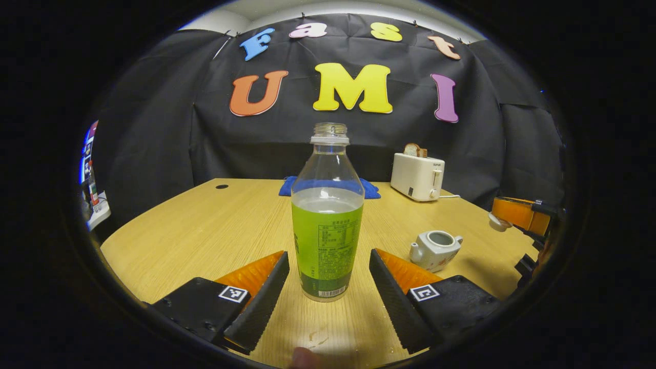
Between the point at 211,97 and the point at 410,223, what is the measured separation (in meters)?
1.012

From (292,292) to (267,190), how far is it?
42.8 centimetres

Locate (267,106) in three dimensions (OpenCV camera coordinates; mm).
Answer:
(-255, -383, 571)

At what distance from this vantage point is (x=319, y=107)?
57.6 centimetres

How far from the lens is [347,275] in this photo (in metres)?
0.129

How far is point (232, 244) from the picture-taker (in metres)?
0.230

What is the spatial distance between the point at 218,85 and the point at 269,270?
933mm

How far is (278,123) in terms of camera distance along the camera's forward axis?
0.592 m

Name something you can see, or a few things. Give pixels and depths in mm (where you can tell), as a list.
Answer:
- uncapped water bottle (327,230)
- open teapot (434,248): 147 mm
- lid (498,222)

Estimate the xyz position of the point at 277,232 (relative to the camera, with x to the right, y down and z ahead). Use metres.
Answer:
(-0.097, 0.099, 0.286)

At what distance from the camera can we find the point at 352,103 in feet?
1.873

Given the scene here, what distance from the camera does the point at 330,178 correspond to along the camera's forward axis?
0.339 feet

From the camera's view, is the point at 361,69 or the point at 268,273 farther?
the point at 361,69

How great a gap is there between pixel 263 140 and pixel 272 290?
25.47 inches

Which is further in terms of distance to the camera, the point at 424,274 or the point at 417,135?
the point at 417,135

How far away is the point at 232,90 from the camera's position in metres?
0.538

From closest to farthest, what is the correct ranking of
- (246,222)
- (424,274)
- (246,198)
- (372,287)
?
1. (424,274)
2. (372,287)
3. (246,222)
4. (246,198)

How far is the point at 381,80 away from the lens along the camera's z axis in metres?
0.532
